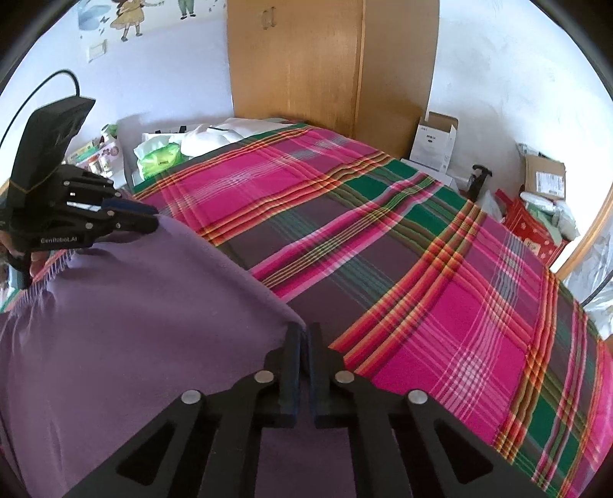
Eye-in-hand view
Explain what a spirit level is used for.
A spirit level is used to check whether a surface is perfectly horizontal or vertical.
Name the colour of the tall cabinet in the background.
Light brown
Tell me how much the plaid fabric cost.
I can't tell the plaid fabric's price from a photo.
Does the bed located at (x=422, y=268) lie beyond 30 centimetres of the camera? Yes or no?
No
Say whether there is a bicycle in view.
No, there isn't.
